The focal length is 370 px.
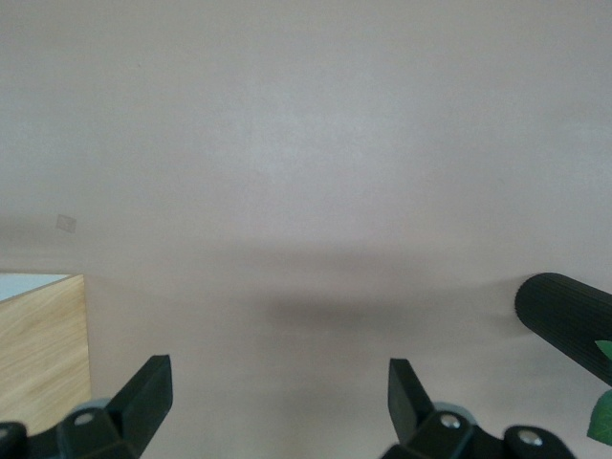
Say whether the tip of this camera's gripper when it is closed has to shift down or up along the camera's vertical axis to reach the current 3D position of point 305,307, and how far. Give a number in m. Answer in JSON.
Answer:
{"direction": "down", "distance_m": 0.057}

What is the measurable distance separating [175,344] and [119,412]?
0.503 m

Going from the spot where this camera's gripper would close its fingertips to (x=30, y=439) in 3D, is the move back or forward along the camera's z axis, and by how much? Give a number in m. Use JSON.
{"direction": "back", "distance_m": 0.059}

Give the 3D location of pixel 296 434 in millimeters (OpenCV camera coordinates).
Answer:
(-19, 329, 595)

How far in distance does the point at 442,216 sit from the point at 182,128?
1.319ft

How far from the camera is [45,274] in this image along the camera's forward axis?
56.0cm

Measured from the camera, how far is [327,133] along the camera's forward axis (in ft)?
1.749

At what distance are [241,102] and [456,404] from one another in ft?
1.861

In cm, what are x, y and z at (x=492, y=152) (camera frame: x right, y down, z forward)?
(26.6, -11.3, 53.0)

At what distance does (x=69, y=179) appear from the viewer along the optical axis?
1.810ft

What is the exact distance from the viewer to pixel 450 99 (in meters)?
0.523

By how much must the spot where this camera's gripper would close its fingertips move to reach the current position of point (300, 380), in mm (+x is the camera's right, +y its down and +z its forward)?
(-1, 176, 419)

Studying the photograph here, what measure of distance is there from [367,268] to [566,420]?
0.402 m

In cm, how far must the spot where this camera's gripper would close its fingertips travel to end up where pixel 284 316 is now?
41.3

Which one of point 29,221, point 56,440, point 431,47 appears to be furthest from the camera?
point 29,221

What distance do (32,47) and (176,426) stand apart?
0.615 metres

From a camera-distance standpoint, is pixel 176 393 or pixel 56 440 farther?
pixel 176 393

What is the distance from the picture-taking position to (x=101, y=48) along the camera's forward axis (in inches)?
20.74

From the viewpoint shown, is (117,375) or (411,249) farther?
(117,375)

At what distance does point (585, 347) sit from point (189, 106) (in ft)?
1.924

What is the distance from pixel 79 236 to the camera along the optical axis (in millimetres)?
563

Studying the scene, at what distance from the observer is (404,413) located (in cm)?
12.7

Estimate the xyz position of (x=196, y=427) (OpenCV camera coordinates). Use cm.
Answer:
(-18.2, 32.1, 59.8)

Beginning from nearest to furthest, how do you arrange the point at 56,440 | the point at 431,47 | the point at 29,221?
the point at 56,440, the point at 431,47, the point at 29,221

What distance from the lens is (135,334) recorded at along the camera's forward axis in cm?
58.0

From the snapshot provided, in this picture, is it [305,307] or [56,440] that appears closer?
[56,440]

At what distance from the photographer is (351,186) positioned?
542mm
